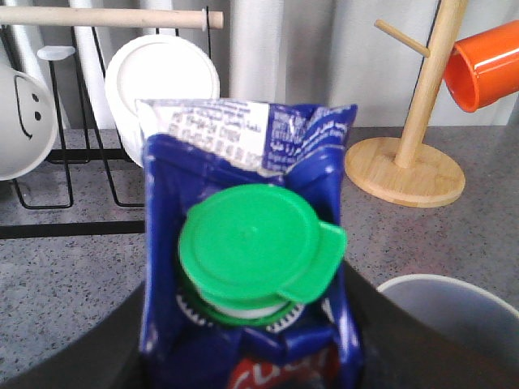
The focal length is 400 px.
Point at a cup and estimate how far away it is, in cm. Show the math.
Pixel: (482, 70)
Opposite edges: (476, 35), (498, 98)
Span in pixels = sqrt((498 - 476)**2 + (98 - 35)**2) = 67 px
Actual span ~ 6.3 cm
Depth = focal length * actual span / span in pixels = 400 * 6.3 / 67 = 37.6 cm
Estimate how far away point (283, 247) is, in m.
0.077
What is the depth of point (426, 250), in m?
0.360
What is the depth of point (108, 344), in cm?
7.0
